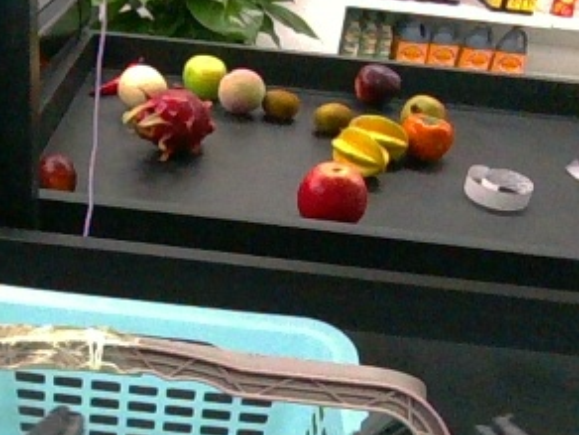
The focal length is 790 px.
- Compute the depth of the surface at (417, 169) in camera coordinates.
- About 139.9 cm.
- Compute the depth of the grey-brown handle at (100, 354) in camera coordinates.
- About 31.6 cm.
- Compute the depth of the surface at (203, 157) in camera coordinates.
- About 131.5 cm.
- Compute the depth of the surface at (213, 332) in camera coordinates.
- About 57.6 cm.
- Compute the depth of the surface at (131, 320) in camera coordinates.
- About 55.9 cm.
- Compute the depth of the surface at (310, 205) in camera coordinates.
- About 113.1 cm.
